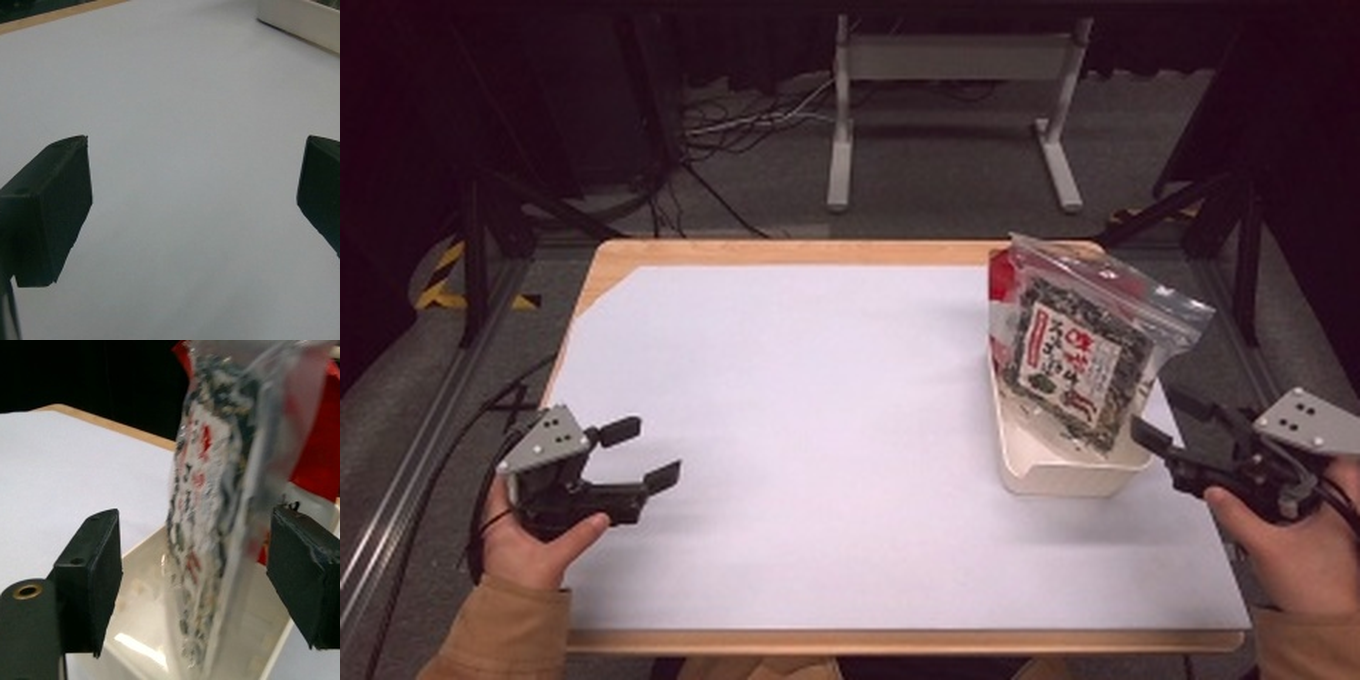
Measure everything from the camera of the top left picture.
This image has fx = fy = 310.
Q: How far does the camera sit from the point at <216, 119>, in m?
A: It's about 0.288 m away.
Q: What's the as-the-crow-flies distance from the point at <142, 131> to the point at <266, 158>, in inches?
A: Best guess: 4.3 in.
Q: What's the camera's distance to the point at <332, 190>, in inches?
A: 3.5 in or so.
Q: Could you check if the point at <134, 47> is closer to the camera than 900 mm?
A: Yes
